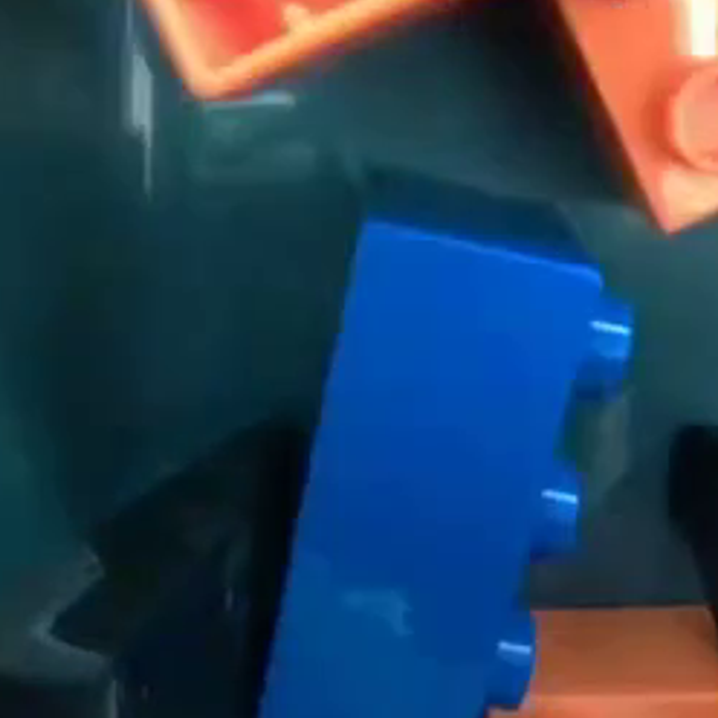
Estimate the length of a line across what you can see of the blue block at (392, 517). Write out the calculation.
Physical size ≈ 2.0 cm
Opposite edges: (307, 498), (533, 549)
Apparent size = √((533 − 307)² + (549 − 498)²) = 232 px
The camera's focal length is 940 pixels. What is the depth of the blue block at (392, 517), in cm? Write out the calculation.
Depth = focal length × physical size ÷ apparent size = 940 × 2.0 ÷ 232 = 8.1 cm
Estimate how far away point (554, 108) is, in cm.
9.8
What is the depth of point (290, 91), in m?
0.099
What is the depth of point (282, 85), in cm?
9.8
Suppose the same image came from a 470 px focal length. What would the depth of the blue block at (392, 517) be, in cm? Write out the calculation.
Depth = focal length × physical size ÷ apparent size = 470 × 2.0 ÷ 232 = 4.1 cm
